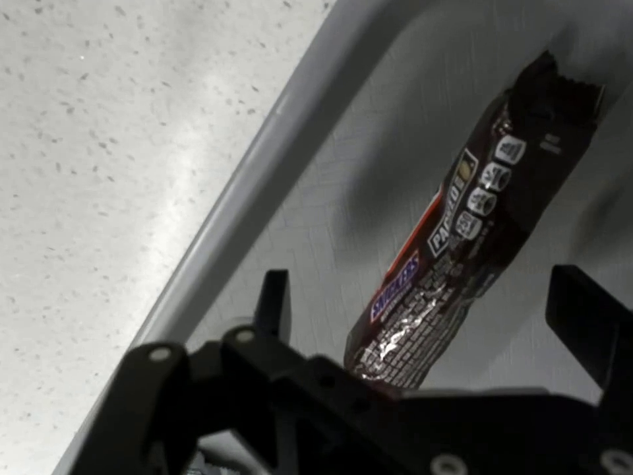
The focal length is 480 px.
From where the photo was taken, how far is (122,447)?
0.267ft

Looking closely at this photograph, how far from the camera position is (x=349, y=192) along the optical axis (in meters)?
0.183

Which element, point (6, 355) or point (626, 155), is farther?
point (6, 355)

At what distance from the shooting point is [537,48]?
150 mm

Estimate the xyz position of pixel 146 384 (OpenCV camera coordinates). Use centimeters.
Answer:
(-3.4, 2.9, 9.8)

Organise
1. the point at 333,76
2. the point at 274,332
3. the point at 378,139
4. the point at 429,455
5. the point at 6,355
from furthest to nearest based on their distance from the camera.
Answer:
the point at 6,355, the point at 378,139, the point at 333,76, the point at 274,332, the point at 429,455

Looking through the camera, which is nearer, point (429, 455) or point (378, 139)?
point (429, 455)

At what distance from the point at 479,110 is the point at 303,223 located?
77 millimetres

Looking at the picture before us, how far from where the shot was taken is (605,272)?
0.178 metres

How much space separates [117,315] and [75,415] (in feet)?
0.275

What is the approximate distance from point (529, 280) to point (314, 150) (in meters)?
0.097

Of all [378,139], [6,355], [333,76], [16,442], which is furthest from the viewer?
[16,442]

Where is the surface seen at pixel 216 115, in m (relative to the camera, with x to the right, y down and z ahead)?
(-0.037, -0.046, 0.180)

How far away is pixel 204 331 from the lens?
0.226 m

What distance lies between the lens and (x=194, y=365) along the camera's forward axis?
0.379 feet

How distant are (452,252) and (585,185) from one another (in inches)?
2.26

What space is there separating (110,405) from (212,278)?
0.363 feet

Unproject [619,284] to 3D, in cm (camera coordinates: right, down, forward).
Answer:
(11.4, 1.8, 17.9)

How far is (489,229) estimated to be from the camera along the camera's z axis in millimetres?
146

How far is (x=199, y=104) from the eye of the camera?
17.9cm

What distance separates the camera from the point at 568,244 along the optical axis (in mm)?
176

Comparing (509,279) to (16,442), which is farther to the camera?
(16,442)

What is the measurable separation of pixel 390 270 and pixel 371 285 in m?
0.015
